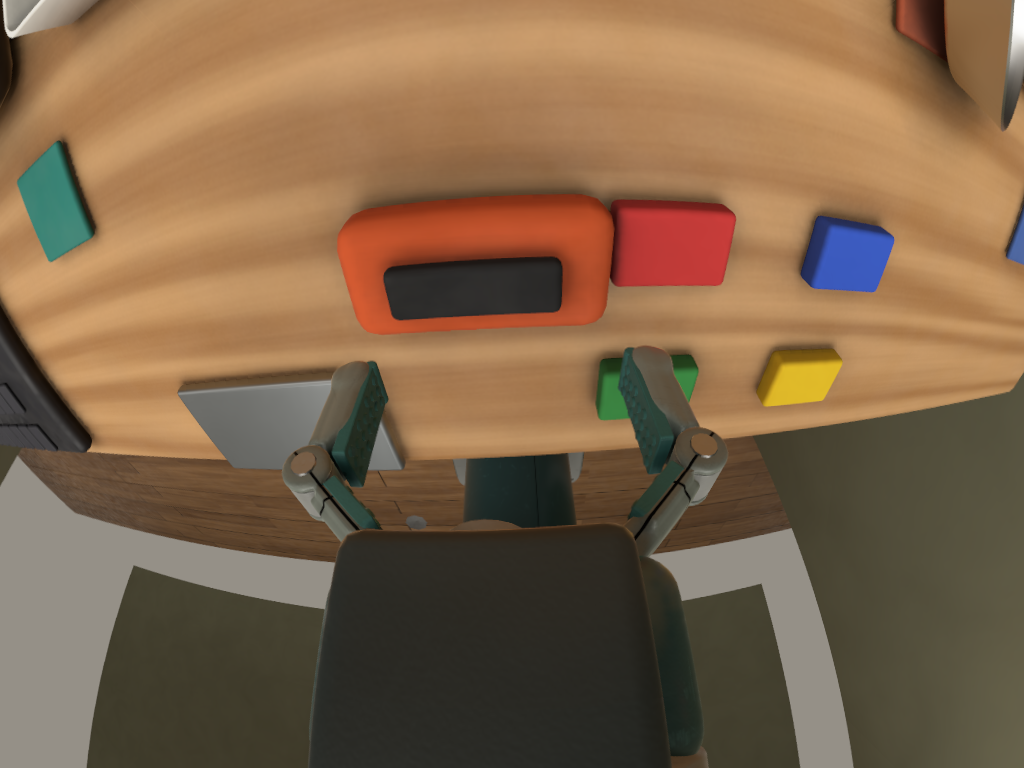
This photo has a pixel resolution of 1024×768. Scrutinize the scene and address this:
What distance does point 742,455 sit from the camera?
159.5 centimetres

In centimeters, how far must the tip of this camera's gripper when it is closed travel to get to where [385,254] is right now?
5.7

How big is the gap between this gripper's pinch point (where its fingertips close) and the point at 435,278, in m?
0.038

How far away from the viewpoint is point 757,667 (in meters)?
2.546

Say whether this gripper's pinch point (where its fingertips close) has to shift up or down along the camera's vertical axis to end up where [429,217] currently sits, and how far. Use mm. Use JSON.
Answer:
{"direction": "up", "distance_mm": 51}

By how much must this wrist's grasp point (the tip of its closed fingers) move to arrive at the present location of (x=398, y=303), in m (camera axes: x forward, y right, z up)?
(0.016, -0.035, 0.024)

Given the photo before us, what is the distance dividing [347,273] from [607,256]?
9.2 cm

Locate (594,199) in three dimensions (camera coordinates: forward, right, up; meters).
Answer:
(0.134, 0.029, 0.065)

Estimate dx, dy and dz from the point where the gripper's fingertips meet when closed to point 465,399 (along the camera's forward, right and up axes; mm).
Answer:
(99, -21, -12)

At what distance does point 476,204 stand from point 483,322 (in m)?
0.044

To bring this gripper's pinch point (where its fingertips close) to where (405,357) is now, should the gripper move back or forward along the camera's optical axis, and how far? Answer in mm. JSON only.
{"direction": "forward", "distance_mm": 79}

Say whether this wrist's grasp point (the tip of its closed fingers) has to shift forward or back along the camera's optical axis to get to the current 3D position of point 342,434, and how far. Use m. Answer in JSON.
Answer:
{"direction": "back", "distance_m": 0.026}

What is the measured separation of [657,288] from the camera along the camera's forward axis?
173 mm

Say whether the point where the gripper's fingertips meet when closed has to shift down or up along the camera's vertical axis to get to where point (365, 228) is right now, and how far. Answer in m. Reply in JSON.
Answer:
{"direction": "up", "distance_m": 0.049}

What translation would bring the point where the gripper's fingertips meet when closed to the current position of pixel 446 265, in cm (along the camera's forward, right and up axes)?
(1.0, -1.8, 3.5)

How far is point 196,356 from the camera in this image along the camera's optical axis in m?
0.193

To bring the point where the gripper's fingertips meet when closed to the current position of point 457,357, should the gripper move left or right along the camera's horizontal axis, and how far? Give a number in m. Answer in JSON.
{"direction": "left", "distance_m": 0.023}

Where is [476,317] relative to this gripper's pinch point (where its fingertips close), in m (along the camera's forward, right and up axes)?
(0.030, -0.010, 0.021)

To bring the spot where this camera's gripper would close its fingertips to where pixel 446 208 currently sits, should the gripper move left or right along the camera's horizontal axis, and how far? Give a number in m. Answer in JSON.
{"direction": "left", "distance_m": 0.019}

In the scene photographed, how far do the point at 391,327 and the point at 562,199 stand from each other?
79 millimetres
